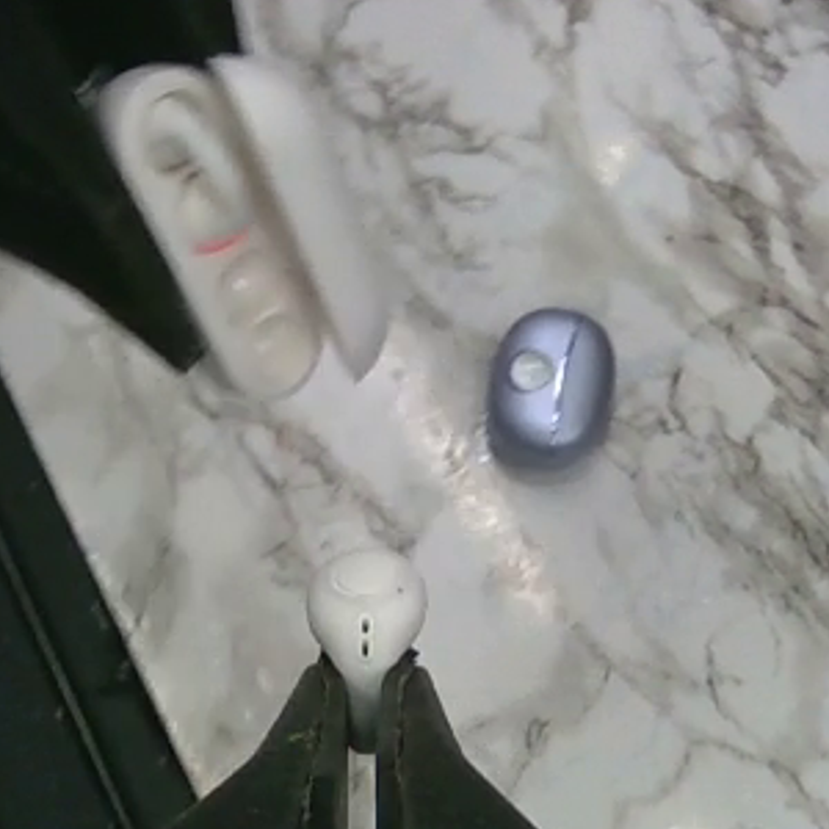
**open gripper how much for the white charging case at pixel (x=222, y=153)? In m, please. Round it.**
0.03 m

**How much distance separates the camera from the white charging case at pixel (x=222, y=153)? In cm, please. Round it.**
19 cm

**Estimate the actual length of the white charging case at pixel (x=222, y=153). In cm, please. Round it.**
6 cm

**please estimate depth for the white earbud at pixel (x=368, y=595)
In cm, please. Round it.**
14 cm

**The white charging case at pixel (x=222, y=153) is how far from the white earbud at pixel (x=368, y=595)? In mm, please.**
92 mm

